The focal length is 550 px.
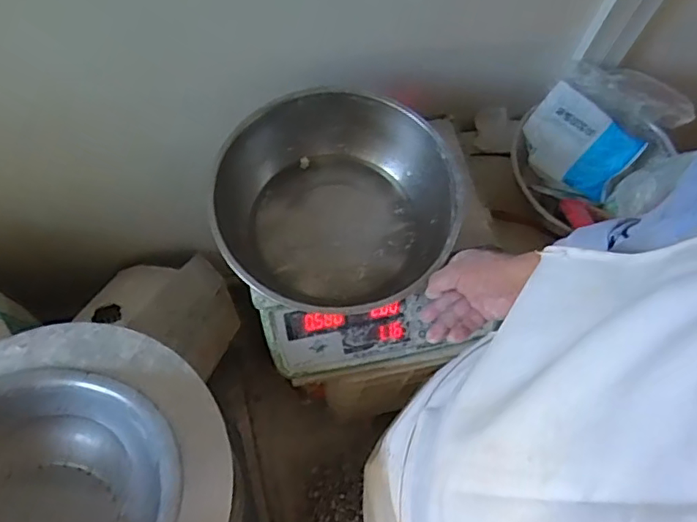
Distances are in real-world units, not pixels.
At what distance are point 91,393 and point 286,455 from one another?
801 mm

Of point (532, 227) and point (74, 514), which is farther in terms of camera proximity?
point (532, 227)

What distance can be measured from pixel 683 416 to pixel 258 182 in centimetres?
56.9

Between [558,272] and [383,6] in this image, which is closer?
[558,272]

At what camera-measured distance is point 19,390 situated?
57.7 cm

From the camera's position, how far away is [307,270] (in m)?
0.705

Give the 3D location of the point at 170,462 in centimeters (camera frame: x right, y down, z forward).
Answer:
(-16.6, 18.8, 51.4)

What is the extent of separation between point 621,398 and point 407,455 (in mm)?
273

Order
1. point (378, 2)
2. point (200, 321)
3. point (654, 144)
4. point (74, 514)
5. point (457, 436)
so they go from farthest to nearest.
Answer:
1. point (200, 321)
2. point (654, 144)
3. point (378, 2)
4. point (74, 514)
5. point (457, 436)

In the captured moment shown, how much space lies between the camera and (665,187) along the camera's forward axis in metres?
0.794

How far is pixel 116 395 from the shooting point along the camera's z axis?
57.9cm

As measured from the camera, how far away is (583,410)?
0.855 feet

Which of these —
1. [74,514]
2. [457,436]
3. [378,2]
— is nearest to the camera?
[457,436]

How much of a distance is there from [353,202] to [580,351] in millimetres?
502

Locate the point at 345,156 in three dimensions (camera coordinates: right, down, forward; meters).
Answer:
(-0.004, -0.144, 0.758)

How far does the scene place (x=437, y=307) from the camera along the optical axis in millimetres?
631

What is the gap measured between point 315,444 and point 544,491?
1.127m

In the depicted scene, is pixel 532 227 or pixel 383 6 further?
pixel 532 227

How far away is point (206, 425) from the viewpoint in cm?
61.8

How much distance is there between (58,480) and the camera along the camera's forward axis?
1.892 ft

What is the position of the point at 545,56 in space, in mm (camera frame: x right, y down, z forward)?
(289, -300, 811)

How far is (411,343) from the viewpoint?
0.752m

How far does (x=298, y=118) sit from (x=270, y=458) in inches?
34.31
